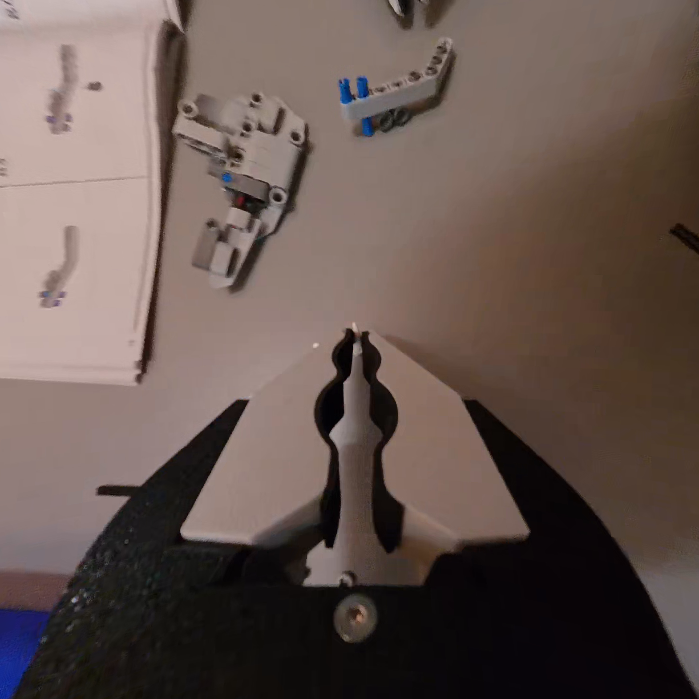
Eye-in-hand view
Q: From the camera, how far is the surface at (2, 274)?
A: 20.2 cm.
Q: Which has the larger distance to the camera, the surface at (256, 444) or the surface at (446, 313)?
A: The surface at (446, 313).
Q: am i right that the surface at (689, 494) is further from camera than the surface at (7, 495)
Yes or no?
A: No.
